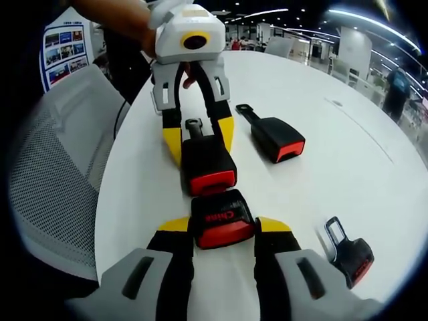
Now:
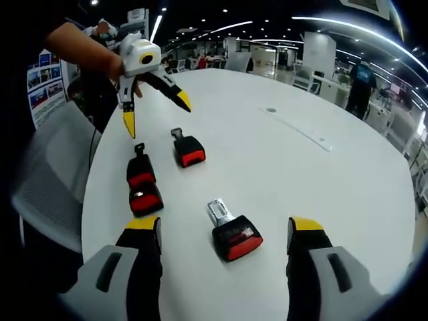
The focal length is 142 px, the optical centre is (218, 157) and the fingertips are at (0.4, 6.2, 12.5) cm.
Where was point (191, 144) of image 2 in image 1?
[287, 132]
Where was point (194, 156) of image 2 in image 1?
[292, 149]
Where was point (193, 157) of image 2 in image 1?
[291, 150]
